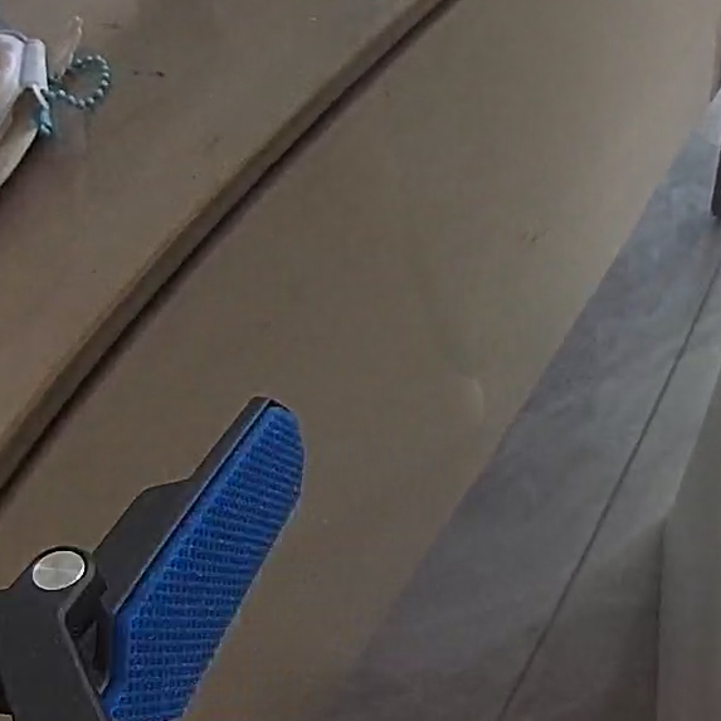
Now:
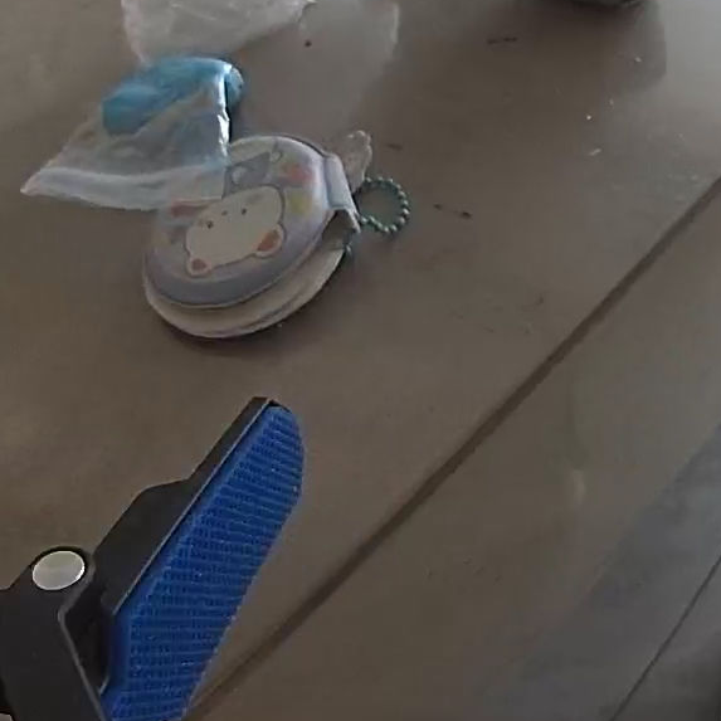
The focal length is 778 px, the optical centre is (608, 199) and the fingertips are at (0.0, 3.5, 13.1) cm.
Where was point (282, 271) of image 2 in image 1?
out of view
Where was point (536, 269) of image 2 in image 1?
[216, 113]
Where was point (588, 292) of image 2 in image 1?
[262, 125]
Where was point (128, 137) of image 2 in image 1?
out of view
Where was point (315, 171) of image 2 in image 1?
[12, 57]
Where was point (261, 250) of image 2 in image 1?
out of view
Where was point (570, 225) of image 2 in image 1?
[256, 65]
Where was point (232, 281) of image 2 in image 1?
out of view
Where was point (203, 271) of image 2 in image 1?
out of view
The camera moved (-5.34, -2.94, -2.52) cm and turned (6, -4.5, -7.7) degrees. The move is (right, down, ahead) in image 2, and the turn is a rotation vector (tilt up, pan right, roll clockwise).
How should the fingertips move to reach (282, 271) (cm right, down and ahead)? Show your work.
Match in image 1: out of view, so can't triangulate
Estimated depth ≈ 16.5 cm
Right of the camera ≈ -7.4 cm
Down from the camera ≈ 1.6 cm
From the fingertips = (right, down, depth) − fingertips = (-7.4, 1.6, 16.5) − (0.0, 3.5, 13.1) = (-7.4, -1.9, 3.4) cm
Would closing now pinch that exact spot? no
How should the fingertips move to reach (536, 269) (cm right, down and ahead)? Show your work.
Match in image 1: (216, 113)
Lens distortion: too large to triangulate
Estimated depth ≈ 18.5 cm
Right of the camera = (x − centre x) × depth / focal length = (536 − 608) × 18.5 / 778 = -1.7 cm
Down from the camera = (y − centre y) × depth / focal length = (269 − 199) × 18.5 / 778 = 1.7 cm
From the fingertips = (right, down, depth) − fingertips = (-1.7, 1.7, 18.5) − (0.0, 3.5, 13.1) = (-1.7, -1.8, 5.4) cm
Would closing now pinch that exact spot? no
